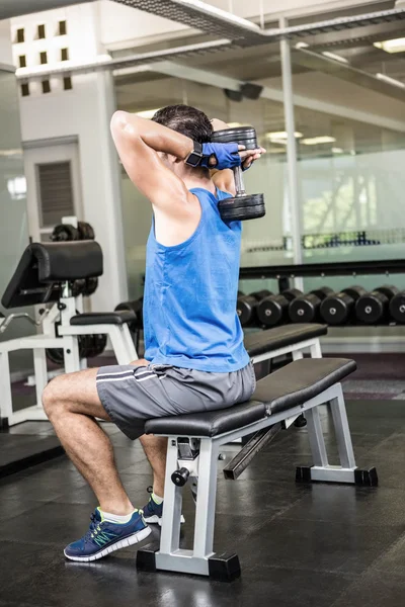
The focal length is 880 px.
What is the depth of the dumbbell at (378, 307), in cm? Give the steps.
Edges: (358, 322), (397, 290)
True span ~ 32.3 cm
Apparent span = sqrt((397 - 358)**2 + (322 - 290)**2) = 50 px
Distance from the camera = focal length * true span / apparent span = 880 * 32.3 / 50 = 568.5 cm
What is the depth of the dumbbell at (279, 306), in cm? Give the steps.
Edges: (257, 305), (301, 292)
True span ~ 31.1 cm
Apparent span = sqrt((301 - 257)**2 + (305 - 292)**2) = 46 px
Distance from the camera = focal length * true span / apparent span = 880 * 31.1 / 46 = 595.0 cm
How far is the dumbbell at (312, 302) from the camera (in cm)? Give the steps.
Edges: (288, 307), (332, 292)
True span ~ 30.3 cm
Apparent span = sqrt((332 - 288)**2 + (307 - 292)**2) = 46 px
Distance from the camera = focal length * true span / apparent span = 880 * 30.3 / 46 = 579.7 cm
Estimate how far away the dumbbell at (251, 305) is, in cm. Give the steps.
Edges: (254, 292), (254, 326)
True span ~ 22.9 cm
Apparent span = 326 - 292 = 34 px
Distance from the camera = focal length * true span / apparent span = 880 * 22.9 / 34 = 592.7 cm
